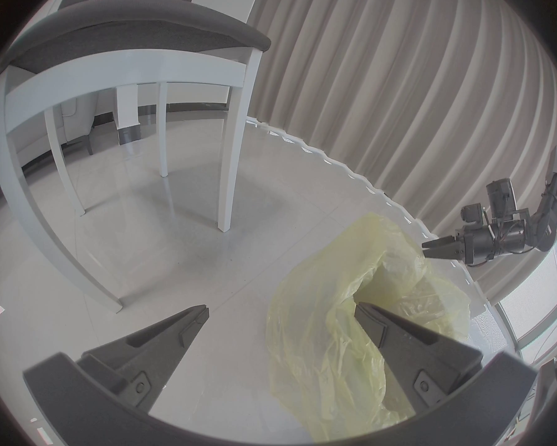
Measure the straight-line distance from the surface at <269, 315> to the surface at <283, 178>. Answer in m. 0.623 metres
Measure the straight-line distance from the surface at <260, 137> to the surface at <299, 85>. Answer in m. 0.595 metres
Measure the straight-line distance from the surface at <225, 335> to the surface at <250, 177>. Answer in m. 0.613 metres
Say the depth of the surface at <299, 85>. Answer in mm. 1124 millimetres
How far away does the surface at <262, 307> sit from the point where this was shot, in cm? 33.8 centimetres
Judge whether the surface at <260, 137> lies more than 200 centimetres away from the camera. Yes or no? No
